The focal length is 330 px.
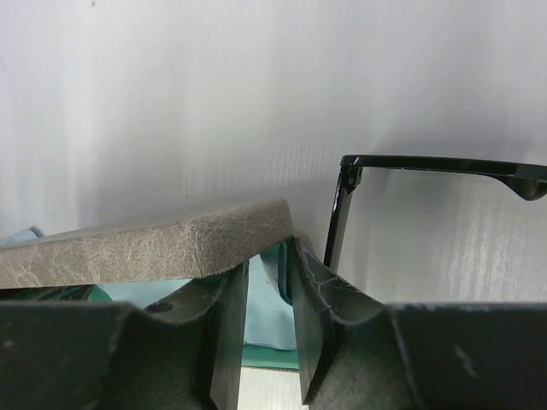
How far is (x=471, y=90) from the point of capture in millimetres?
131

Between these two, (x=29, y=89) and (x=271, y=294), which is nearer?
(x=271, y=294)

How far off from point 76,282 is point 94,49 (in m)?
0.161

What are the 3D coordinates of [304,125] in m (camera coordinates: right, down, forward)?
(0.015, -0.039, 0.161)

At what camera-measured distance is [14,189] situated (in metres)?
0.266

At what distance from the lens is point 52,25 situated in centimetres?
22.3

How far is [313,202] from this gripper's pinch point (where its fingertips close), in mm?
32

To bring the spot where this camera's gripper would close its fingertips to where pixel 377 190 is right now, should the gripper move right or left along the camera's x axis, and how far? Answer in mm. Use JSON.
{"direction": "right", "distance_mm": 49}

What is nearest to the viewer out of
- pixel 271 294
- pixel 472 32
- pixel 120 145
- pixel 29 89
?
pixel 472 32

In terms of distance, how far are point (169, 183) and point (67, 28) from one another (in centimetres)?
12.9

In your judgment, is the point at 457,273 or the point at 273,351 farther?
the point at 273,351

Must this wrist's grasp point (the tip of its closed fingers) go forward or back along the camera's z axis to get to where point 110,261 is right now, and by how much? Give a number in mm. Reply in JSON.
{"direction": "back", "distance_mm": 37}

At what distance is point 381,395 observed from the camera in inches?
1.50

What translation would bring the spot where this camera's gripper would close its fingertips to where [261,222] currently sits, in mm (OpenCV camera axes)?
(-2, -11, -27)

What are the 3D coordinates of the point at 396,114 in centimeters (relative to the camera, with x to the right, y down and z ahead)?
(5.3, -3.9, 14.4)

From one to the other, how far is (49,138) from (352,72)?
21.9 cm

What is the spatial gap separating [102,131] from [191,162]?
74 millimetres

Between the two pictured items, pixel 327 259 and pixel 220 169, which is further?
pixel 220 169

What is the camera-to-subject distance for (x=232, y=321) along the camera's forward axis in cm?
8.9

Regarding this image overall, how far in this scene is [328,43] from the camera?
0.151m

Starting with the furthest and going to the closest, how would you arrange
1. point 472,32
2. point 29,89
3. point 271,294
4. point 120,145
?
point 29,89 > point 120,145 > point 271,294 > point 472,32

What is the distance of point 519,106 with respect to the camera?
12.5 centimetres

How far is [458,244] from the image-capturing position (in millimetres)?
140

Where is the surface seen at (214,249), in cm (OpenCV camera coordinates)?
(-1.7, 1.3, 9.8)

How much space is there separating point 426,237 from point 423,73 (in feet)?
0.227

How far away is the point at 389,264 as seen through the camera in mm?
153

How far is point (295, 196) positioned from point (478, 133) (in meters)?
0.083
